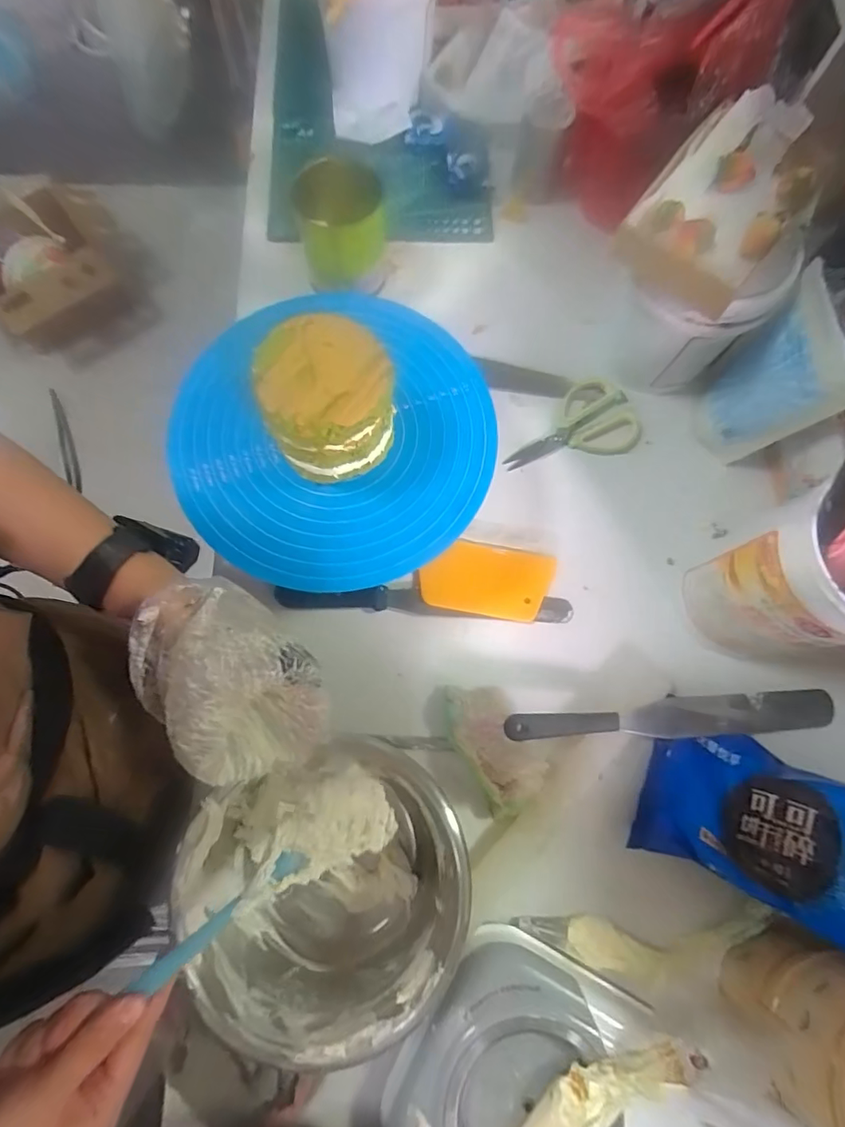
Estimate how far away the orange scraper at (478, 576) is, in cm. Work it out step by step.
Opposite edges: (417, 571), (547, 594)
True size ≈ 14.5 cm
Size in the image = √((547 - 417)² + (594 - 571)²) = 132 px
Focal length ≈ 520 px
Distance = focal length × true size / size in the image = 520 × 14.5 / 132 = 57.1 cm
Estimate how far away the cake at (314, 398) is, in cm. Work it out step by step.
Opposite edges: (324, 313), (324, 483)
True size ≈ 14.0 cm
Size in the image = 483 - 313 = 170 px
Distance = focal length × true size / size in the image = 520 × 14.0 / 170 = 42.8 cm
